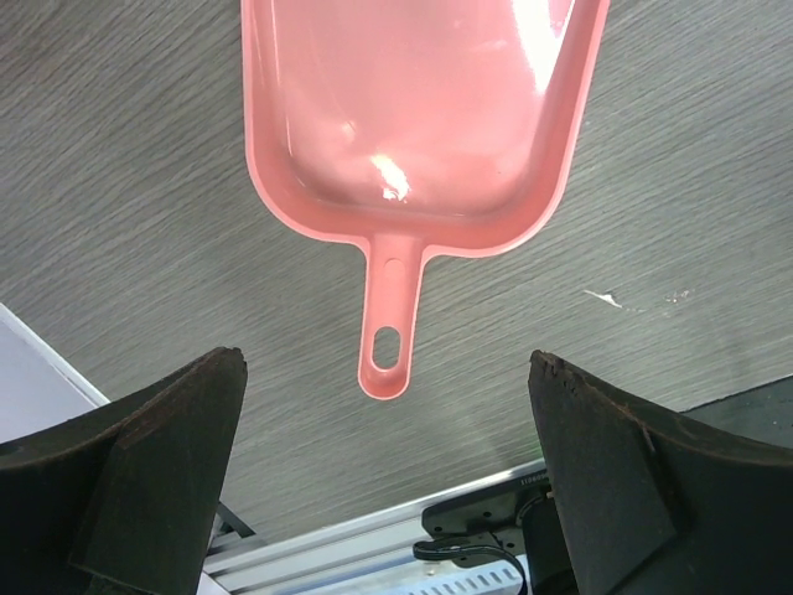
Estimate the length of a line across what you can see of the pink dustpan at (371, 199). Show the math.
Real size ~ 12.9 cm
Edge pixels: (263, 199), (559, 199)
Size in pixels = 559 - 263 = 296 px
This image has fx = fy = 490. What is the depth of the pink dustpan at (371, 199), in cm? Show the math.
Distance = focal length * real size / size in pixels = 490 * 12.9 / 296 = 21.4 cm
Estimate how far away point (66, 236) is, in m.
0.27
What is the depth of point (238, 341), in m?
0.30
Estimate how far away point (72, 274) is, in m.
0.28
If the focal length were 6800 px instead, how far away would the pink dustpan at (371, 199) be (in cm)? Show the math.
Distance = focal length * real size / size in pixels = 6800 * 12.9 / 296 = 296.4 cm
